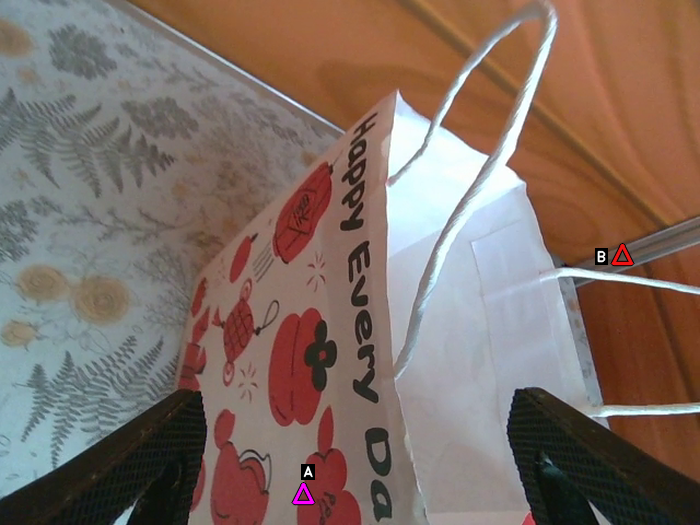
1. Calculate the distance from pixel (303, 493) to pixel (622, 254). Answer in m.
0.901
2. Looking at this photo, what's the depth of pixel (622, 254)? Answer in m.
0.862
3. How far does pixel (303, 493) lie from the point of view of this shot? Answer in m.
0.177
